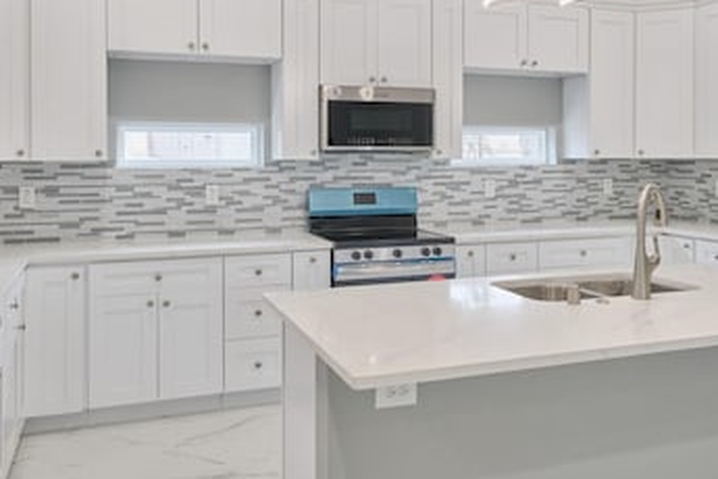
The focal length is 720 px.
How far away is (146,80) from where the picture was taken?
4.29m

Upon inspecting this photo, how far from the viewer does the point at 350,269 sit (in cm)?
413

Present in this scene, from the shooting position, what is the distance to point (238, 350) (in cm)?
405

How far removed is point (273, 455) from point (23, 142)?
205 cm

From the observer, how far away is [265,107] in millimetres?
4553

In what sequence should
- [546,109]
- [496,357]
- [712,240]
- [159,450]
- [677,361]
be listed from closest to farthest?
[496,357], [677,361], [159,450], [712,240], [546,109]

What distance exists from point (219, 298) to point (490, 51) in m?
2.35

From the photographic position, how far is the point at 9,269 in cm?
323

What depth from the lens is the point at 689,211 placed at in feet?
17.8

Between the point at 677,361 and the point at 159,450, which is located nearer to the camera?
the point at 677,361

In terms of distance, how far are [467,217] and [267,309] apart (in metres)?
1.71

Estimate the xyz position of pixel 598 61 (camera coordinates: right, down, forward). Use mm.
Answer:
(1680, -1248, 4900)

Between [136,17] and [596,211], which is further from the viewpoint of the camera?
[596,211]

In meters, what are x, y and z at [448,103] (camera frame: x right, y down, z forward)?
(0.58, -0.88, 4.57)

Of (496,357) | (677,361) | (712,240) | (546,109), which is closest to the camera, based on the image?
(496,357)

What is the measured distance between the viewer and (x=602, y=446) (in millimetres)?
2398

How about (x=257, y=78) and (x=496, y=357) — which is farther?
(x=257, y=78)

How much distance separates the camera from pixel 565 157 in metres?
5.26

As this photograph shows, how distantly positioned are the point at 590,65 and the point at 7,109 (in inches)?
144

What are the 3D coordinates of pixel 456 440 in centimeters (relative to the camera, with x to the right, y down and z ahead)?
(30, 59, 224)

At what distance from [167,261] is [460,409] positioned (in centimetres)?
213

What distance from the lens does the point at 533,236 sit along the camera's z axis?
4567 millimetres

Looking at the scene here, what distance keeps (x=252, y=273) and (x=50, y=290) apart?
101cm
